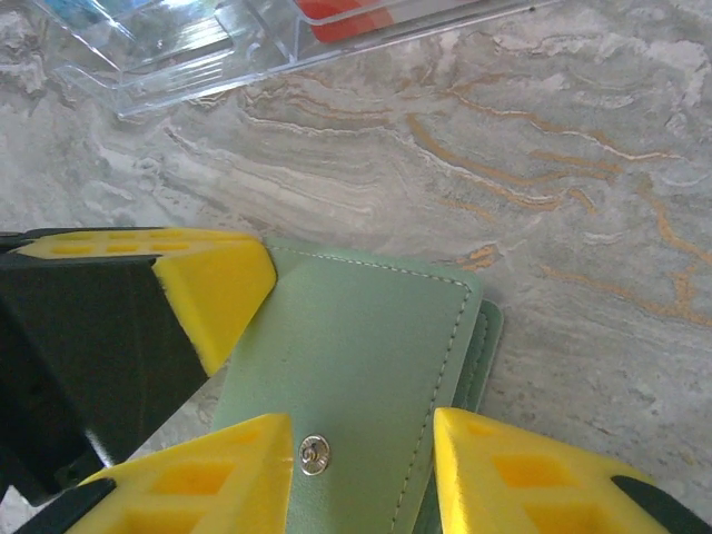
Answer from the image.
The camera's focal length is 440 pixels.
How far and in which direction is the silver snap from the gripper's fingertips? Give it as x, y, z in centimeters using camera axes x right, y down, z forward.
(-1.2, 1.3, 2.0)
